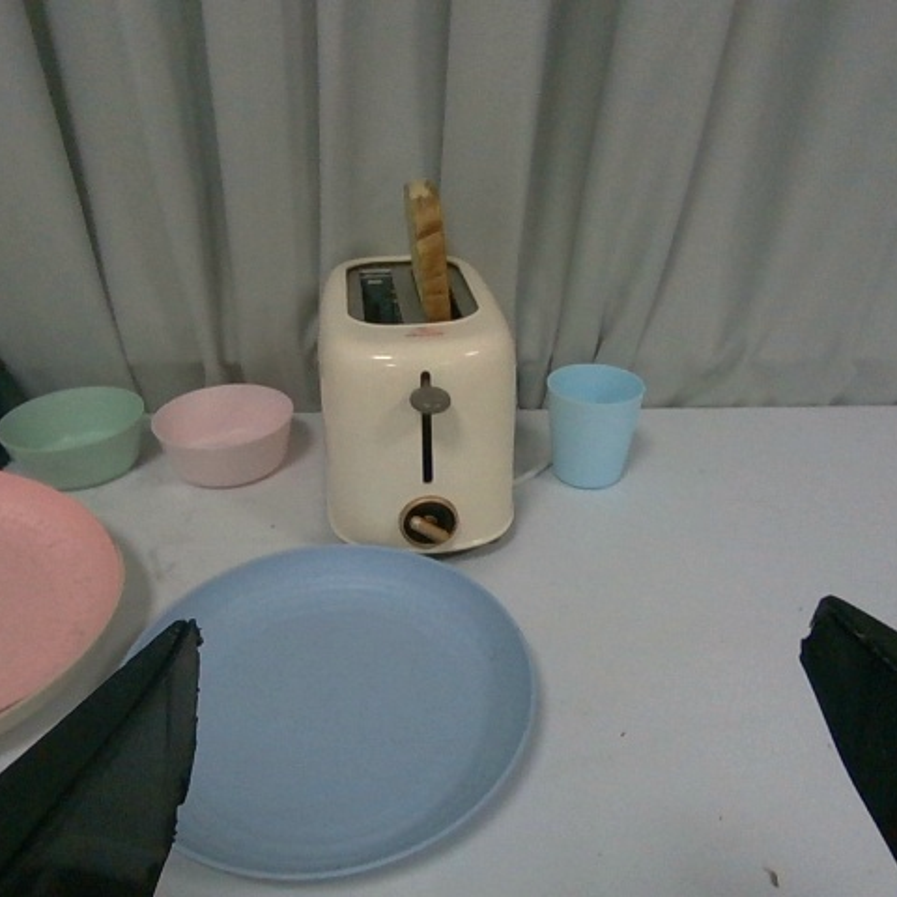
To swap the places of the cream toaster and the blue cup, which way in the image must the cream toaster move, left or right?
Right

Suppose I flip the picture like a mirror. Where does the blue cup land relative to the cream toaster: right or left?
Left

